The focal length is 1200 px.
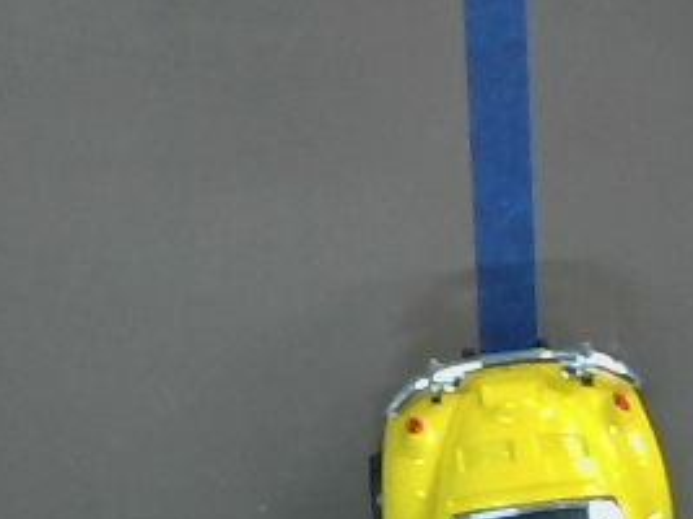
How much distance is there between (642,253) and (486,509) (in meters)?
0.052

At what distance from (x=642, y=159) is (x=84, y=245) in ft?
0.306

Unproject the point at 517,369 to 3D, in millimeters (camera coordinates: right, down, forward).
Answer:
(27, 18, 191)

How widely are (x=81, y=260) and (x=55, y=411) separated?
0.027m

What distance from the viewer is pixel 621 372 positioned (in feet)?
0.651

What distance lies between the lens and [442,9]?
191 millimetres

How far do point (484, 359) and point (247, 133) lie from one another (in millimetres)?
53

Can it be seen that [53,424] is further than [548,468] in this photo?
Yes

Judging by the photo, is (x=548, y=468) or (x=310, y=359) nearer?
(x=548, y=468)

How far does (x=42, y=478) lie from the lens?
0.691 ft

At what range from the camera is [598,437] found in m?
0.185

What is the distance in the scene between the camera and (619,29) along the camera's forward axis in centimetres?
19.1

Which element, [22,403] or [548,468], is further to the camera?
[22,403]

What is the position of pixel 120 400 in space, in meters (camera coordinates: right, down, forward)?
(-0.038, 0.024, 0.207)

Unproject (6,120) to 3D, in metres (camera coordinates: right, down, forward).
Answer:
(-0.055, -0.022, 0.197)

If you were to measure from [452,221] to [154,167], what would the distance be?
5.0 cm

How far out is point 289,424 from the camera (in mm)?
208

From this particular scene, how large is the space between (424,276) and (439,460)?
32mm

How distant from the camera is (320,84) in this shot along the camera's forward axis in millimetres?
194

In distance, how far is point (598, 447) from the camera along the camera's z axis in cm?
18.4

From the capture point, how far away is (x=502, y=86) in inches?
7.63
